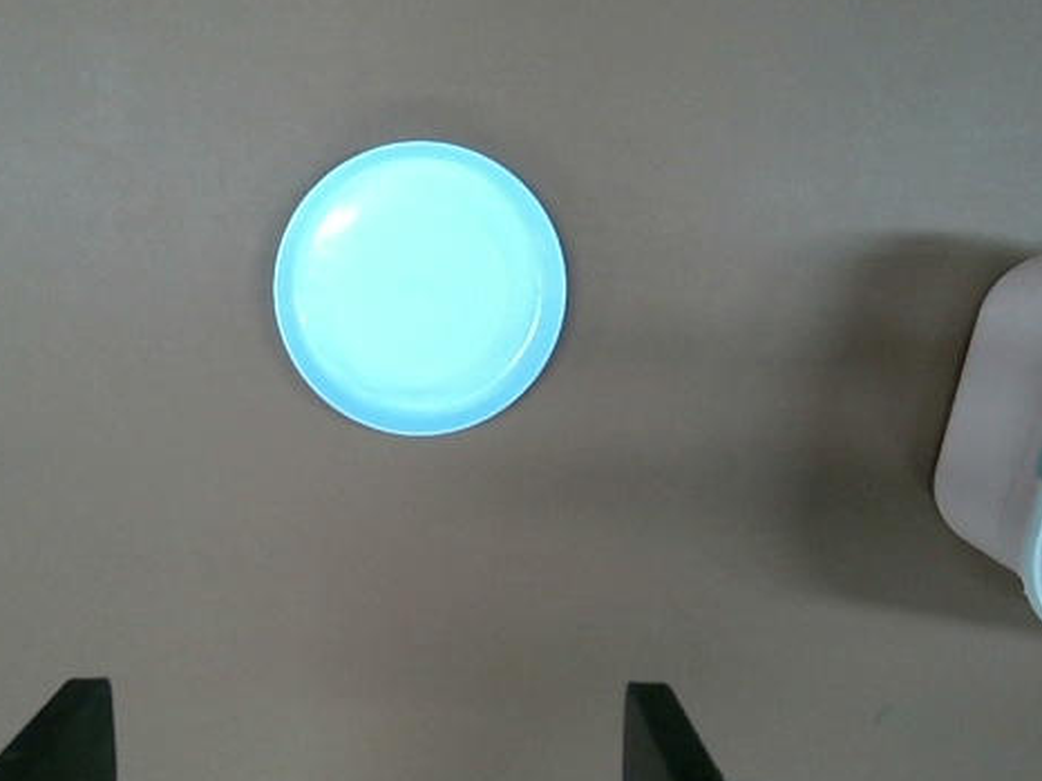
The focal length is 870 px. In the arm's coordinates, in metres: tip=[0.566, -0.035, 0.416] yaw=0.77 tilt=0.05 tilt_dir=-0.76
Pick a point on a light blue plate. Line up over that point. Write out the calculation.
Light blue plate: pixel (419, 287)
Where the gripper would land: (407, 412)
Gap right in the image: about 0.009 m
Gap up in the image: about 0.081 m
Image right, in the arm's axes = (cos(yaw), sin(yaw)) = (cos(0.77), sin(0.77)) = (0.718, 0.696)
Image up, in the arm's axes = (-sin(yaw), cos(yaw)) = (-0.696, 0.718)
Move = gap right * image right + gap up * image up = 0.009 * (0.718, 0.696) + 0.081 * (-0.696, 0.718) = (-0.050, 0.064) m
Target = tip + move = (0.566, -0.035) + (-0.050, 0.064) = (0.516, 0.029) m
Distance to move = sqrt((-0.050)^2 + 0.064^2) = 0.081 m
Lined up before moving (within 0.02 m)? 0.081 >= 0.02, so no
